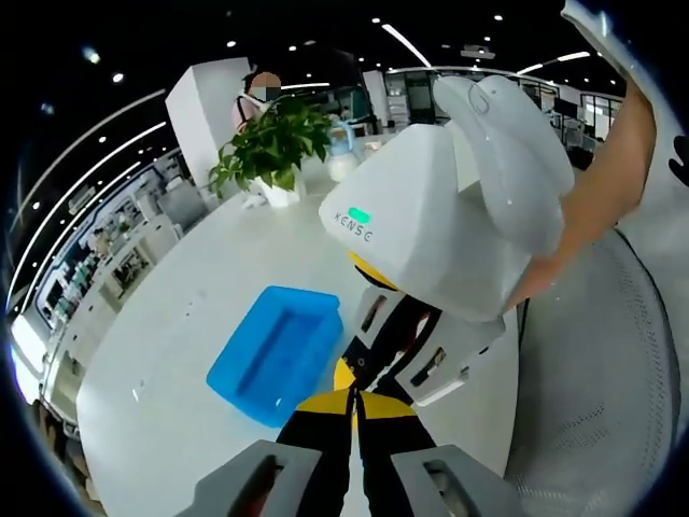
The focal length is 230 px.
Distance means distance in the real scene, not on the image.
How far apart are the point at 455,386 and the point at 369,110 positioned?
202.1 centimetres

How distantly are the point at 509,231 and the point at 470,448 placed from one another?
22.6cm

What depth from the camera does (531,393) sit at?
6.96 inches

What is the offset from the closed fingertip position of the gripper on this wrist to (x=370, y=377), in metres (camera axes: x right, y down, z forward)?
(0.006, 0.010, 0.034)

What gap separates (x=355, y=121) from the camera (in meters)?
1.518

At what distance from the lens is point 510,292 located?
2.44 inches

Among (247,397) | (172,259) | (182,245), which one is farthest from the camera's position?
(182,245)

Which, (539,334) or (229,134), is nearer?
(539,334)

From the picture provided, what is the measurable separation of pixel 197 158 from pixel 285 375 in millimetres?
3280

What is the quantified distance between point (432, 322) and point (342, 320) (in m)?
0.212

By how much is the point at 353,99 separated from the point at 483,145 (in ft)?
6.400

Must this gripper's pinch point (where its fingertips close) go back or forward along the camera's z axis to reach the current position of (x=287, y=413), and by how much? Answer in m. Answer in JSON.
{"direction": "forward", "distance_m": 0.077}

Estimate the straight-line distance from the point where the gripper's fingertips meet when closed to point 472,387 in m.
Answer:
0.164

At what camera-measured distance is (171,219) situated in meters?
1.548

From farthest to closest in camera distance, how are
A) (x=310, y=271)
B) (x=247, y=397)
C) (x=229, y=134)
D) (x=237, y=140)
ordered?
(x=229, y=134) → (x=237, y=140) → (x=310, y=271) → (x=247, y=397)

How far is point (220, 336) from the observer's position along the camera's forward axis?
338 mm

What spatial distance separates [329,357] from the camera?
0.273m

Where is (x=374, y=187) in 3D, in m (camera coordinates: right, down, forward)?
(0.005, -0.026, 0.062)

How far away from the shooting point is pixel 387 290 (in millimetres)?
140

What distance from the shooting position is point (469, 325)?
0.324 feet

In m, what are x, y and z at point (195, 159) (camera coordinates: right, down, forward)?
(-2.179, -1.607, 2.179)

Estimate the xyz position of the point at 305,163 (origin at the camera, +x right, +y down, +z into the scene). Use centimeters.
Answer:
(-28.3, -63.1, 110.3)

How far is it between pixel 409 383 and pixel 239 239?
62.3cm

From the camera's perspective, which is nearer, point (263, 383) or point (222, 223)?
point (263, 383)

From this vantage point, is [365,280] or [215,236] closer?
[365,280]

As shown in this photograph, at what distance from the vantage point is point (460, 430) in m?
0.177

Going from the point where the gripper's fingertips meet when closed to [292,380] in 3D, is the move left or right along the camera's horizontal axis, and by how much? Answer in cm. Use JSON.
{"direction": "left", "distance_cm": 6.9}
